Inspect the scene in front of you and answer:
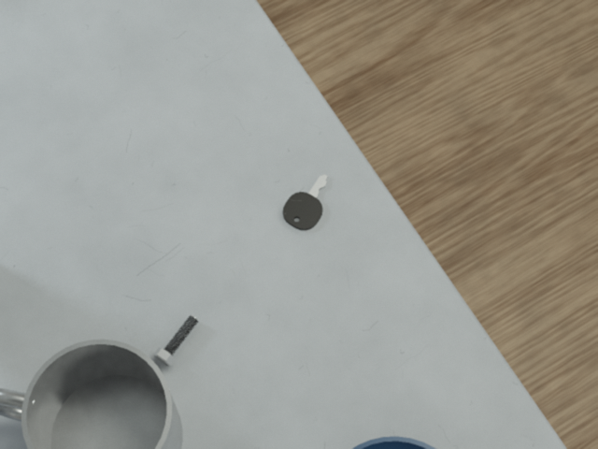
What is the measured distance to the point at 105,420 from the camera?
0.73 metres

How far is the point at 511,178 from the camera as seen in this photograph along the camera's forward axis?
4.963 ft

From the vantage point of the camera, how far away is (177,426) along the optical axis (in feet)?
2.28

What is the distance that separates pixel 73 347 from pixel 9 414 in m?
0.08

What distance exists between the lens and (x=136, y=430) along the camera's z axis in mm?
733

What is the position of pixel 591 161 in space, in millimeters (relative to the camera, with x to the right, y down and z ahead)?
(393, -85, 1524)

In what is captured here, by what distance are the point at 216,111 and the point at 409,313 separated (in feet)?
0.66

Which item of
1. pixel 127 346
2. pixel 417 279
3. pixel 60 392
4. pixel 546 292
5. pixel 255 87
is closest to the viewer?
pixel 127 346

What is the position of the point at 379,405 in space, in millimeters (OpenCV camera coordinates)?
(53, 119, 746)

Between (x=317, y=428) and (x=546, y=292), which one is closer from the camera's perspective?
(x=317, y=428)

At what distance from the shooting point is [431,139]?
5.024ft

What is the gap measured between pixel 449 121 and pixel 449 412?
84.6cm

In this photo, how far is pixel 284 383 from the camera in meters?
0.75

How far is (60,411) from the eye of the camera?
0.74 meters

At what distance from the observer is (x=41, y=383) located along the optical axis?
67.7cm

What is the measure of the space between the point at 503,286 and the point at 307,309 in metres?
0.73

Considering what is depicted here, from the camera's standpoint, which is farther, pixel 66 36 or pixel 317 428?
pixel 66 36

